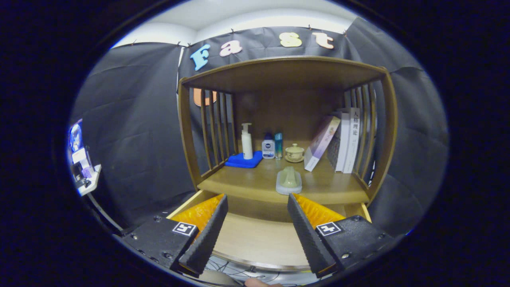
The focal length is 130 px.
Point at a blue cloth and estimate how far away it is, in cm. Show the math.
Pixel: (236, 162)
Endpoints: (225, 163), (261, 158)
Size in pixels = sqrt((261 - 225)^2 + (163 - 158)^2) = 36 px
Actual size: about 16.4 cm
Distance from the camera = focal length * actual size / size in pixels = 130 * 16.4 / 36 = 59.2 cm
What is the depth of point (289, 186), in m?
0.324
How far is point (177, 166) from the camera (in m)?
1.023
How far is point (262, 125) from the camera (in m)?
0.613
